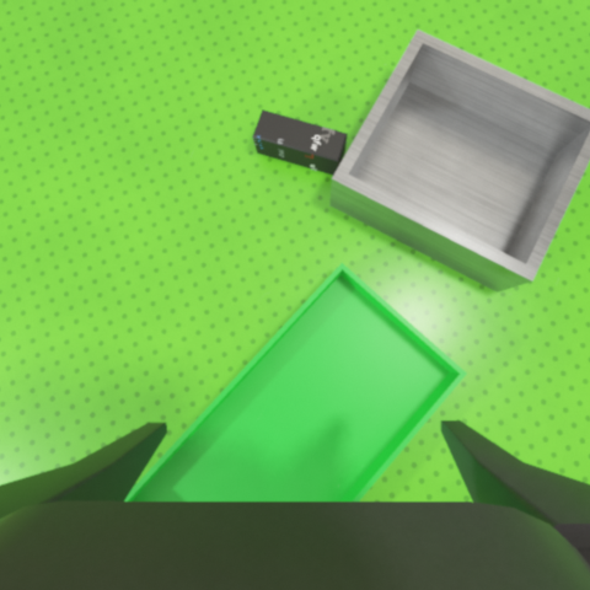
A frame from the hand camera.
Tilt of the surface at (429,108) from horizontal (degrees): 0
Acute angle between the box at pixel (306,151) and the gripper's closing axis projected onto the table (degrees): 18
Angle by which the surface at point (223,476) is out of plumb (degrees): 90
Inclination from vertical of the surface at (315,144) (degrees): 90
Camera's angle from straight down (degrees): 9
